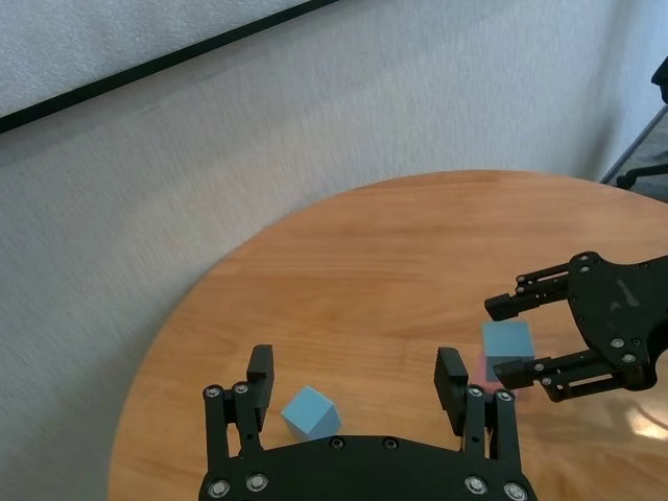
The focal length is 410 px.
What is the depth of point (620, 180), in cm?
169.7
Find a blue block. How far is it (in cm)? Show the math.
Pixel: (506, 339)
Endpoints: (485, 352), (533, 349)
Size in the image = √((533 - 485)² + (352 - 349)²) = 48 px
Real size ≈ 3.0 cm
Distance from the camera = focal length × real size / size in the image = 410 × 3.0 / 48 = 25.6 cm
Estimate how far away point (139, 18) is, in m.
0.379
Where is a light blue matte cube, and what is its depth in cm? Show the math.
Pixel: (311, 418)
Endpoints: (295, 435), (329, 401)
Size in the image = √((329 - 295)² + (435 - 401)²) = 48 px
Real size ≈ 3.5 cm
Distance from the camera = focal length × real size / size in the image = 410 × 3.5 / 48 = 29.9 cm
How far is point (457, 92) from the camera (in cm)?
79.4
